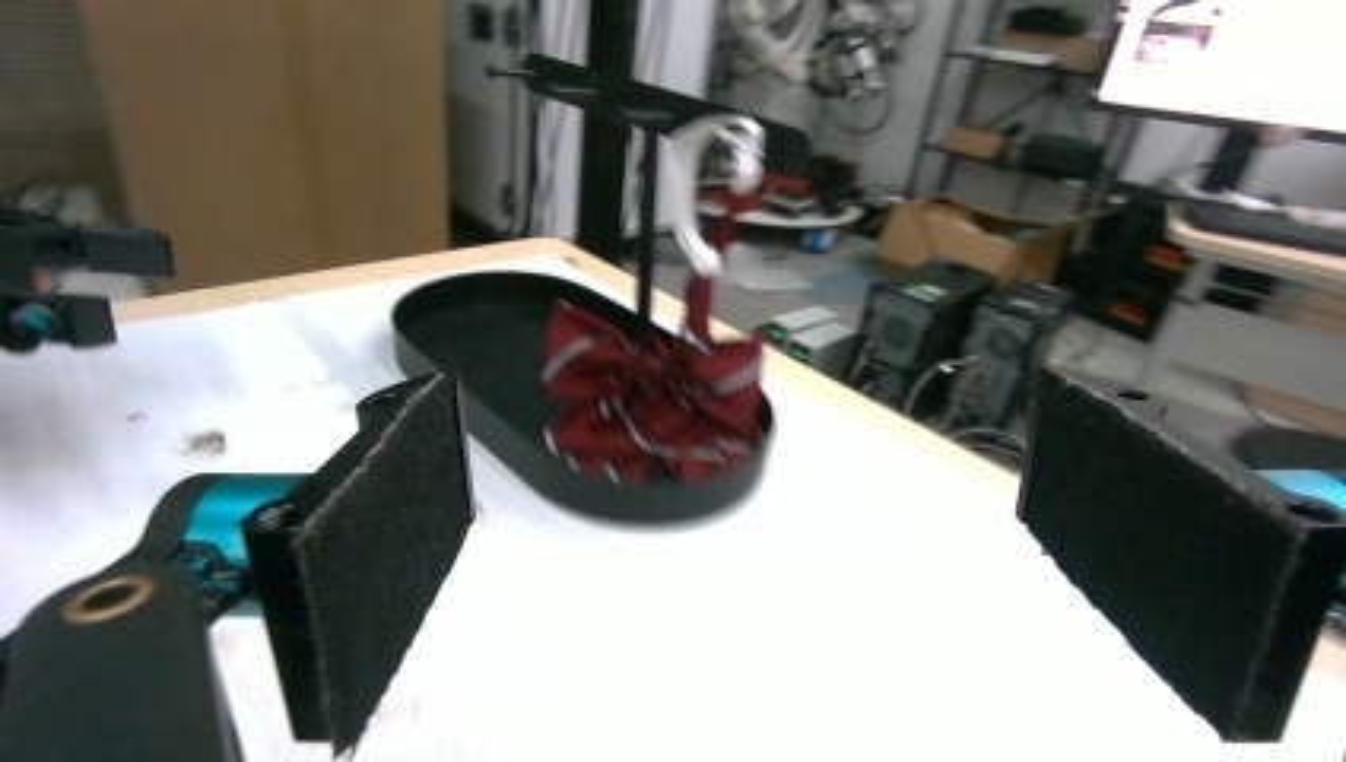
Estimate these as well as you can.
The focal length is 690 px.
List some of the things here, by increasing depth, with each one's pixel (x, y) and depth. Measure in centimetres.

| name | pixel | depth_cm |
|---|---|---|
| black metal stand | [626, 103] | 40.0 |
| dark red striped cloth | [687, 404] | 40.7 |
| black oval tray | [477, 328] | 52.8 |
| white monitor | [1220, 61] | 129.8 |
| black desktop computer | [912, 322] | 158.1 |
| black desktop computer | [1007, 341] | 164.4 |
| cardboard box | [265, 141] | 164.7 |
| cardboard box | [1090, 52] | 254.5 |
| cardboard box | [915, 233] | 265.4 |
| cardboard box | [972, 141] | 287.6 |
| metal shelving rack | [931, 169] | 320.7 |

